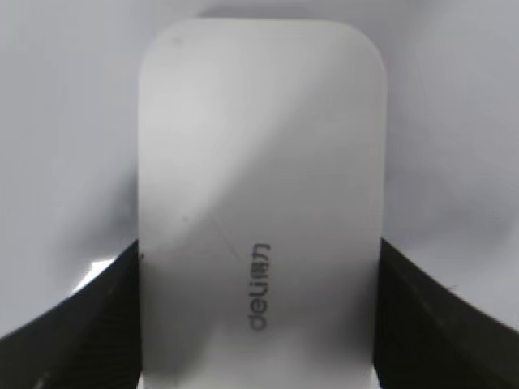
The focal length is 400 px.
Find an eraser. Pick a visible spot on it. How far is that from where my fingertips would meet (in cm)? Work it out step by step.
Where the fingertips would meet: at (257, 263), depth ≈ 12.1 cm
Eraser: at (259, 186), depth ≈ 10.3 cm
Forward = object depth − fingertip depth = 10.3 − 12.1 = -1.8 cm
Right of the fingertips ≈ 0.1 cm
Down from the fingertips ≈ -2.4 cm
Straight-line distance = √(forward² + right² + down²) = √((-1.8)² + 0.1² + (-2.4)²) = 3.0 cm
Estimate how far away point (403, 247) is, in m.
0.15
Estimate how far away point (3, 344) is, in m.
0.07
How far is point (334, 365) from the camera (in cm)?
10.6
